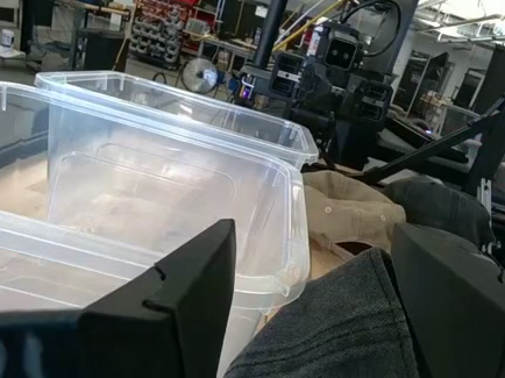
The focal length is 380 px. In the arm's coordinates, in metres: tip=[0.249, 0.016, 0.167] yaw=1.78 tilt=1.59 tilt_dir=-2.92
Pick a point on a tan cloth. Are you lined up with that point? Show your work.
Tan cloth: at (355, 215)
Going straight down, the gripper lands at: (274, 360)
Error right in the image ~ 0.117 m
Error up in the image ~ 0.336 m
Image right, in the arm's axes = (cos(yaw), sin(yaw)) = (cos(1.78), sin(1.78)) = (-0.208, 0.978)
Image up, in the arm's axes = (-sin(yaw), cos(yaw)) = (-0.978, -0.208)
Move = error right * image right + error up * image up = 0.117 * (-0.208, 0.978) + 0.336 * (-0.978, -0.208) = (-0.353, 0.045) m
Target = tip + move = (0.249, 0.016) + (-0.353, 0.045) = (-0.104, 0.061) m
Length of the move = sqrt((-0.353)**2 + 0.045**2) = 0.356 m
Lined up (within 0.02 m)? 0.356 >= 0.02, so no
